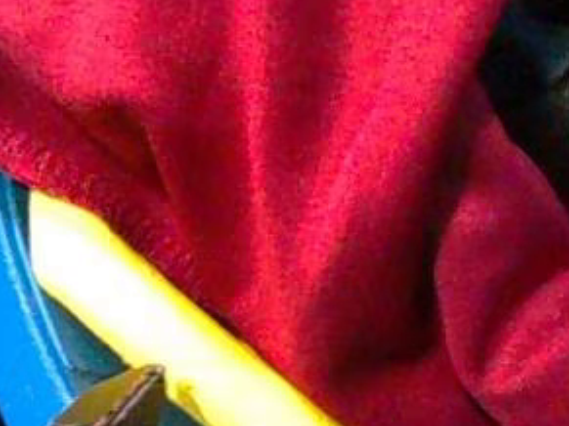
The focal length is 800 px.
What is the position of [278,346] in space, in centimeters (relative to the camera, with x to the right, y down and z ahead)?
(-0.1, 1.9, 11.3)

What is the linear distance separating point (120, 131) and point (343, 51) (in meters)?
0.032

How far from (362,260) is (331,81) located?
0.079 ft

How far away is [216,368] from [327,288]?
2.3 centimetres

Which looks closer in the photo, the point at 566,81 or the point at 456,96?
the point at 456,96

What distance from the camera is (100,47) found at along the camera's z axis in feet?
0.349

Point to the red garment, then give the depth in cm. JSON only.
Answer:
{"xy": [317, 122], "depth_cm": 10.6}

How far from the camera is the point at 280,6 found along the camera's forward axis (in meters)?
0.106

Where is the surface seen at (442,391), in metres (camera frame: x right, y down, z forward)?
(0.023, 0.026, 0.113)

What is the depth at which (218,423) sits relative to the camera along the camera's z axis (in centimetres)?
11.5

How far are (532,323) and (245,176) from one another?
4.5 cm

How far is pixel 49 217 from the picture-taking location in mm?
120

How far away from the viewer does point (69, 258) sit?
0.119 m

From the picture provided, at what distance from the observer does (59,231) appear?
12.0cm

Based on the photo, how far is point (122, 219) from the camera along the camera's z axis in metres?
0.119

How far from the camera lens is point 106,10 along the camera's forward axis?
0.107m
